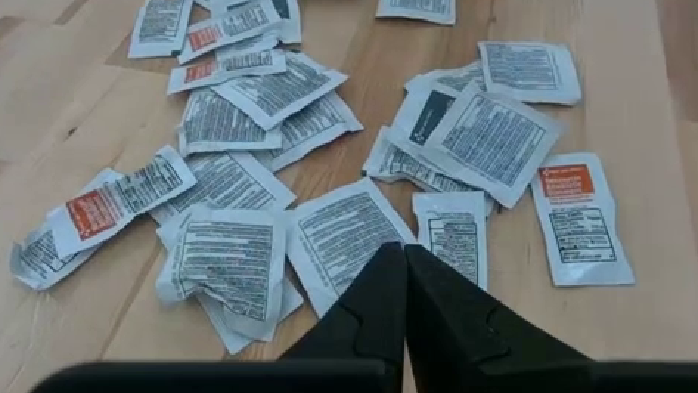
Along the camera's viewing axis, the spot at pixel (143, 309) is 18.8 cm out.
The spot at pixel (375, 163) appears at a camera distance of 21.9 cm.
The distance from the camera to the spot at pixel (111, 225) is 20.4 cm.
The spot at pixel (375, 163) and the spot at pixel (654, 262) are 12.3 cm apart.
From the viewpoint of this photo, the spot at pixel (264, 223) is 20.0 cm away.
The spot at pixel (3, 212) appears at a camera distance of 21.6 cm.
